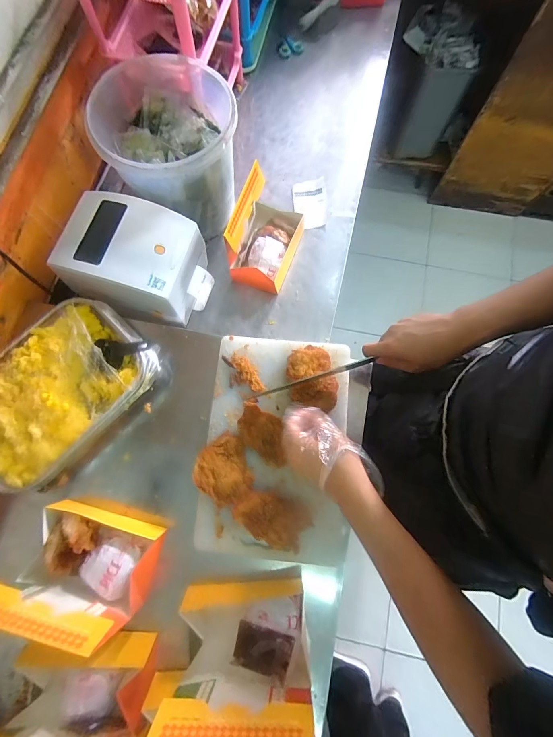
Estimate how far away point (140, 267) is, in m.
0.547
